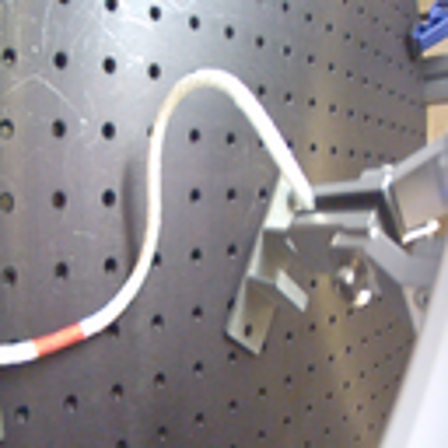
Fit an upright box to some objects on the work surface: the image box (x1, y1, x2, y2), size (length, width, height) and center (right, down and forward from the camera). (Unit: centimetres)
- metal bracket: [228, 178, 308, 354]; [8.0, 3.0, 2.8]; [3.4, 2.1, 21.8] cm

